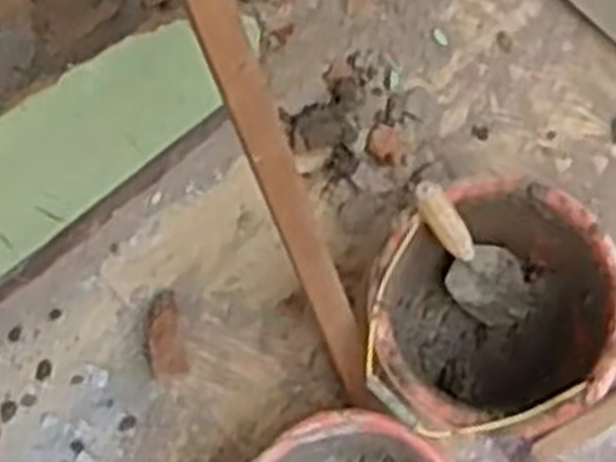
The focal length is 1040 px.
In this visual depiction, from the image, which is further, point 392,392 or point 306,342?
point 306,342

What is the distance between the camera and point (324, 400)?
1.380 metres

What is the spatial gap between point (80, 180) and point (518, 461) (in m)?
0.663

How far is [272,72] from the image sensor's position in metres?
1.393

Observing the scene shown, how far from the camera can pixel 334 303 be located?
1.196m

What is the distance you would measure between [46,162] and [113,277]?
29.5 cm

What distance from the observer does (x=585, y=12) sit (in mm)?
1517

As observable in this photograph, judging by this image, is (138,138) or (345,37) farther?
(345,37)

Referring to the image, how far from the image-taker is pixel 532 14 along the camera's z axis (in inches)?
60.01

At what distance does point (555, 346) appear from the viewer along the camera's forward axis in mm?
1323

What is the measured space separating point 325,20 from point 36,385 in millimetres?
626

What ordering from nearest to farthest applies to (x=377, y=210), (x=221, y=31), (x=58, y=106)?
(x=221, y=31) < (x=58, y=106) < (x=377, y=210)

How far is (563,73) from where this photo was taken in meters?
1.501

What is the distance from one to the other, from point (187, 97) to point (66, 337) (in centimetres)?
37.8

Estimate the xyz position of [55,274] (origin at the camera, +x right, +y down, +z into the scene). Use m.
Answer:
(-0.349, 0.059, 1.435)

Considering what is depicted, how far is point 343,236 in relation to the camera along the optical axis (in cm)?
145.1

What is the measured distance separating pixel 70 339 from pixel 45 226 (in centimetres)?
18.9

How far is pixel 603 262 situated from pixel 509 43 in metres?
0.423

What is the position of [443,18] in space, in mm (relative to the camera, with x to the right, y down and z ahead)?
(198, -311, 1519)

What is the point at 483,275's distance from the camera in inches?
52.49

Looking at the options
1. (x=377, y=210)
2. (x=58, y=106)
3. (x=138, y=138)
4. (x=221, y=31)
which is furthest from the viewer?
(x=377, y=210)

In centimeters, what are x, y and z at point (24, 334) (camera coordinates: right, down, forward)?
(-39.0, 14.3, 142.6)

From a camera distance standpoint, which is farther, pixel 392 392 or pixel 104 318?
pixel 104 318
